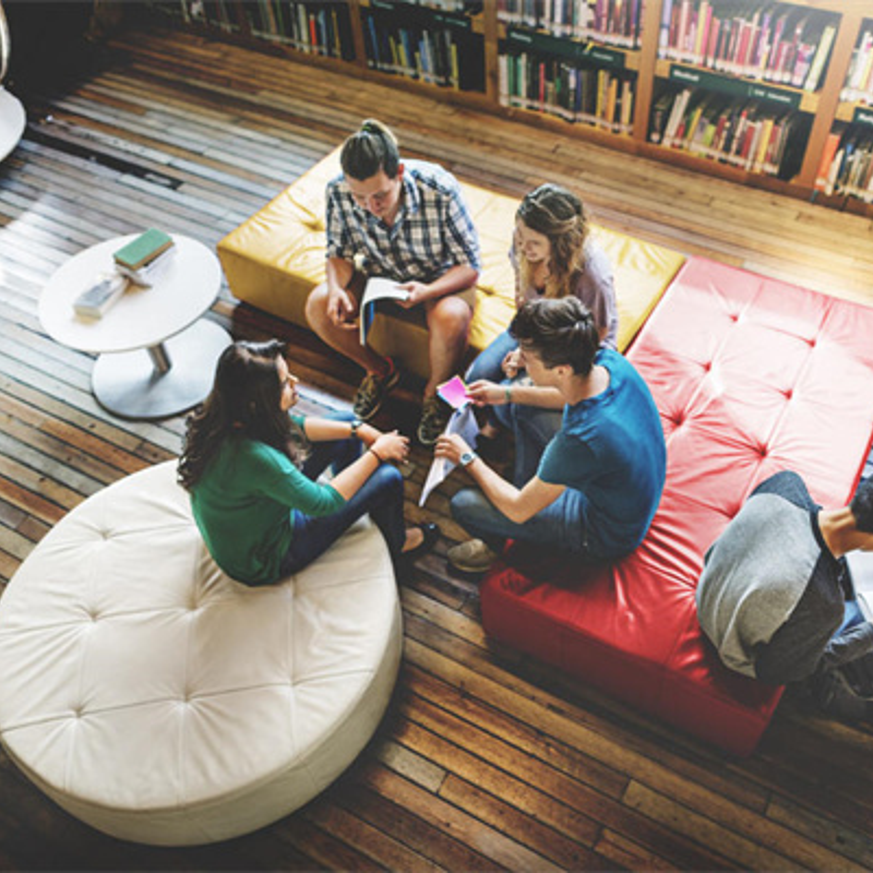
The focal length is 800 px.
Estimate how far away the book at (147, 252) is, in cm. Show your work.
Edge pixels: (120, 266), (165, 232)
Real size ≈ 22.7 cm
Apparent size = √((165 − 120)² + (266 − 232)²) = 56 px
Depth = focal length × real size ÷ apparent size = 800 × 22.7 ÷ 56 = 324.3 cm
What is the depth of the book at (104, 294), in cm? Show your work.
Edge pixels: (77, 318), (122, 274)
Real size ≈ 24.3 cm
Apparent size = √((122 − 77)² + (318 − 274)²) = 63 px
Depth = focal length × real size ÷ apparent size = 800 × 24.3 ÷ 63 = 308.6 cm
